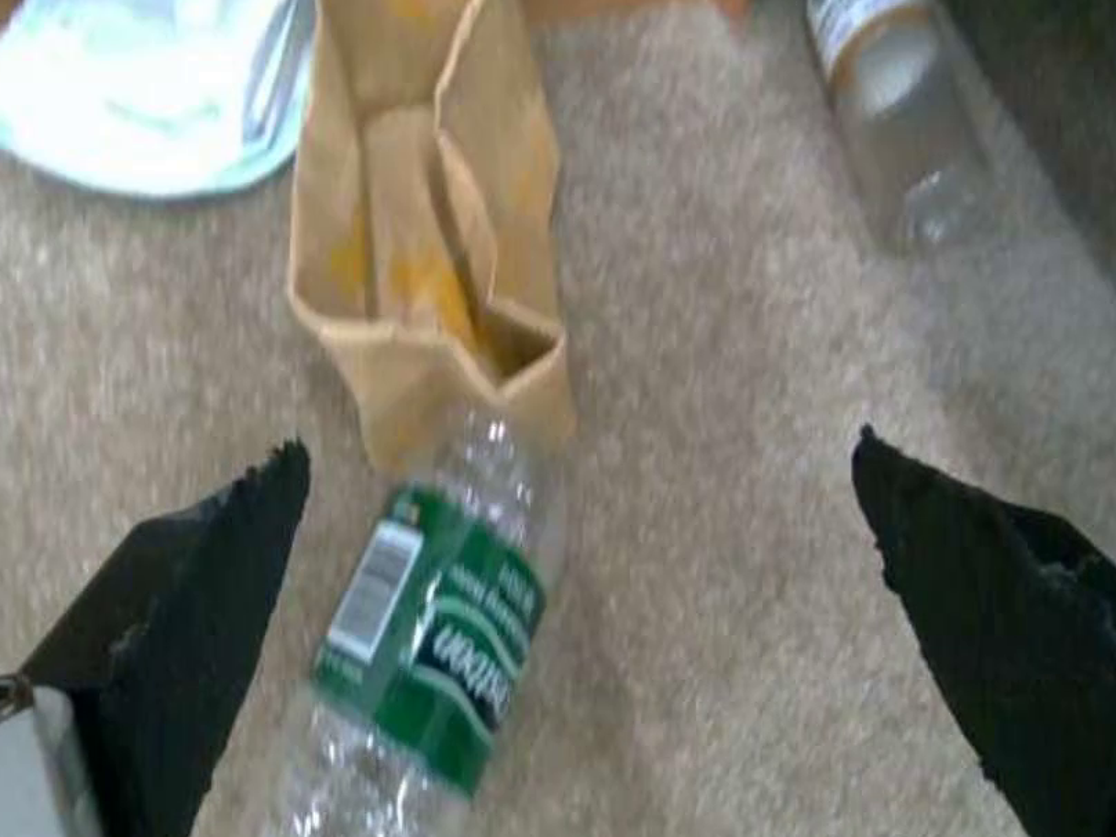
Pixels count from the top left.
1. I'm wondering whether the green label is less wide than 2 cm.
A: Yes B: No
B
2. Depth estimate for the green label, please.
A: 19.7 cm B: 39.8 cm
A
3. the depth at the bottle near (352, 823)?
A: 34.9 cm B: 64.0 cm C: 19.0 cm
C
